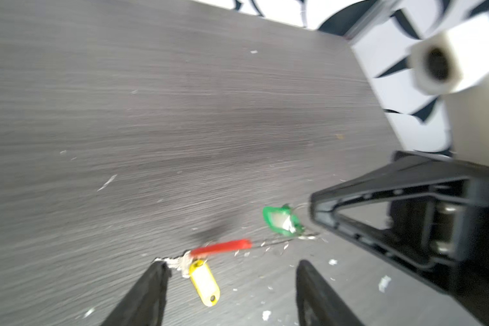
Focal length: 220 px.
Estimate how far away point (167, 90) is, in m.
0.330
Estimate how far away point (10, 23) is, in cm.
27.2
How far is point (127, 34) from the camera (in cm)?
34.0
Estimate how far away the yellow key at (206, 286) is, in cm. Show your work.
Actual span ≈ 5.1 cm
Endpoints: (194, 261), (215, 304)
Apparent span = √((215 − 194)² + (304 − 261)²) = 48 px
Distance = focal length × actual span ÷ apparent span = 220 × 5.1 ÷ 48 = 23.4 cm
